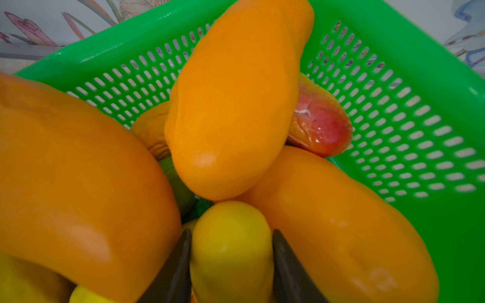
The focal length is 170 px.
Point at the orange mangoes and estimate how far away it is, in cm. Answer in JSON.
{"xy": [236, 105], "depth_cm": 7.9}
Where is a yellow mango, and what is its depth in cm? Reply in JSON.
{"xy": [231, 252], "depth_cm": 6.4}
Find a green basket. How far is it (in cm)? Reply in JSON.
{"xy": [380, 31], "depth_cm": 10.9}
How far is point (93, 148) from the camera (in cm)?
7.7
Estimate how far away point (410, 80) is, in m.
0.104
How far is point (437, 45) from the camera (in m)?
0.099
